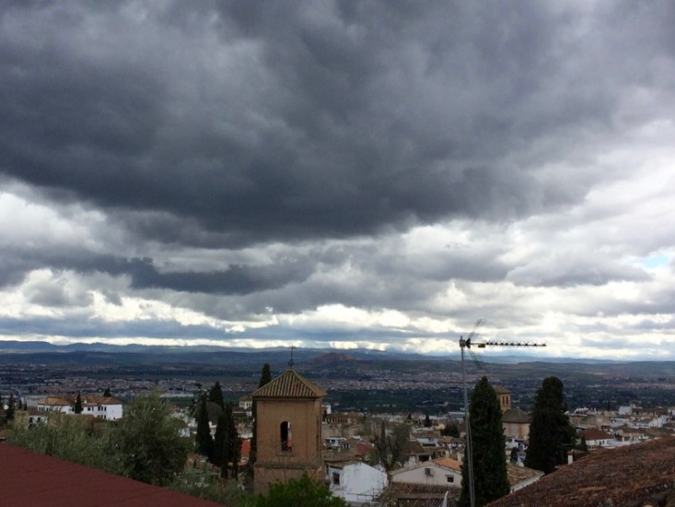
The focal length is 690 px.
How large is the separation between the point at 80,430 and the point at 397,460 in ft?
164

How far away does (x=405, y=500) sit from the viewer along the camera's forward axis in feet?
115

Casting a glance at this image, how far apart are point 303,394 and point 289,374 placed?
4.07ft

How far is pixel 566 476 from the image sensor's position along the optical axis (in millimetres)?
14242

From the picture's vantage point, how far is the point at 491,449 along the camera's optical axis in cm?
3325

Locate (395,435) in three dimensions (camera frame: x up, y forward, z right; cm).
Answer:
(-1849, 7168, 577)

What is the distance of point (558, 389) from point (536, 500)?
3926 cm

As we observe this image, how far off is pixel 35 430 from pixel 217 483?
7.39m

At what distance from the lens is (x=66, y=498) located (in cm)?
805

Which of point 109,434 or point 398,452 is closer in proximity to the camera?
point 109,434

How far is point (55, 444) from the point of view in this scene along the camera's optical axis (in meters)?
19.5

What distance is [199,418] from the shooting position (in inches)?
2255

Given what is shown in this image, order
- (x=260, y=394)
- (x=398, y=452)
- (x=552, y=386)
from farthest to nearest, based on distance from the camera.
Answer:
(x=398, y=452), (x=552, y=386), (x=260, y=394)

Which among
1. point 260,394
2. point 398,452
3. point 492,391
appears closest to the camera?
point 260,394

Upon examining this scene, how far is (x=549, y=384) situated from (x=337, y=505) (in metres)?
32.7

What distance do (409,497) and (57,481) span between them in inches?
1154

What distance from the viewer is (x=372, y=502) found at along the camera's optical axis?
131 ft

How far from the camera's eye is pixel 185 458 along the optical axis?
2312 centimetres

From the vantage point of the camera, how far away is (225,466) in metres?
48.3

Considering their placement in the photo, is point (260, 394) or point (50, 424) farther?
point (260, 394)

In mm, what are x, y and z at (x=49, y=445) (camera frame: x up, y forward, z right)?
(-5671, 19709, -8488)

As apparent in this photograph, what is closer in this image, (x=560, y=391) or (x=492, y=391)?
(x=492, y=391)

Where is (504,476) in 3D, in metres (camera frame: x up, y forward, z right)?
(-10.20, 32.87, 7.56)
